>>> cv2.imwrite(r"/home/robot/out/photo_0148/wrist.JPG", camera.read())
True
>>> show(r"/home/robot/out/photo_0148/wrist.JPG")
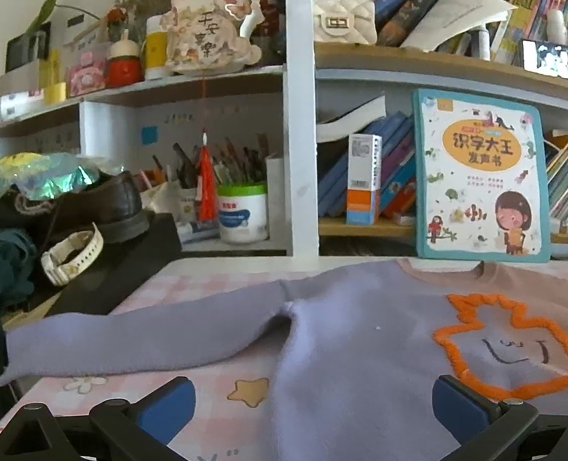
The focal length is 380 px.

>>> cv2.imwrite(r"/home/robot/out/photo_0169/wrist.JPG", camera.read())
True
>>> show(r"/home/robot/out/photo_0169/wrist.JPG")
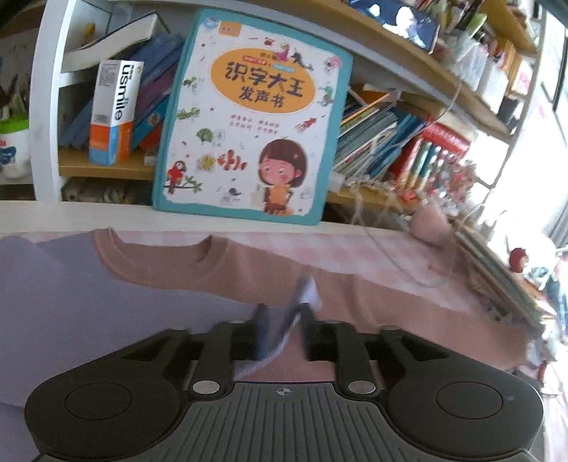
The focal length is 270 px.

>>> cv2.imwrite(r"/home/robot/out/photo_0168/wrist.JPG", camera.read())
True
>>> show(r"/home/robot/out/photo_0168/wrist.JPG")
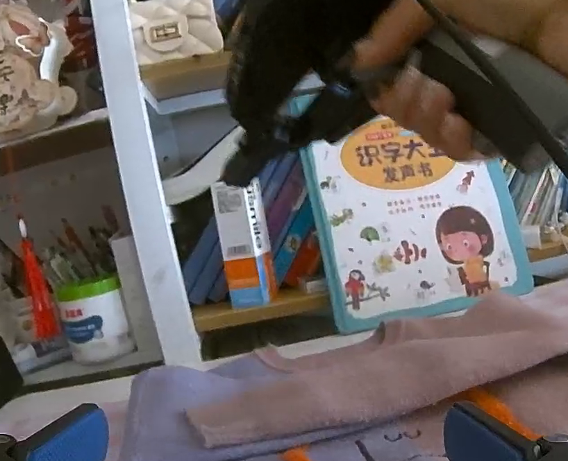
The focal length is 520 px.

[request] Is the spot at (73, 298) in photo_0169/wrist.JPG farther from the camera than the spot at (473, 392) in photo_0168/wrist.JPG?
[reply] No
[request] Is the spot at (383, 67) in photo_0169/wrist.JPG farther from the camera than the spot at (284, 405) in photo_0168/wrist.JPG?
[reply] Yes
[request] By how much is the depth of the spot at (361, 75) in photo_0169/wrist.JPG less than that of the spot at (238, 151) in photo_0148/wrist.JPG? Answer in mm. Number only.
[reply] 347
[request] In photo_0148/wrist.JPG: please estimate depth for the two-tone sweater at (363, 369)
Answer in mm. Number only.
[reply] 257
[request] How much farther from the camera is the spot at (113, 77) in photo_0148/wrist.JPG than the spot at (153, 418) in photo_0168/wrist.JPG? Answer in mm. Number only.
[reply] 257
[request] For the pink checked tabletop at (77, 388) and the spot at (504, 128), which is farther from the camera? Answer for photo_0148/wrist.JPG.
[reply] spot at (504, 128)
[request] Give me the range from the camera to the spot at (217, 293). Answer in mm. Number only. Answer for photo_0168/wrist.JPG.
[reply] 606
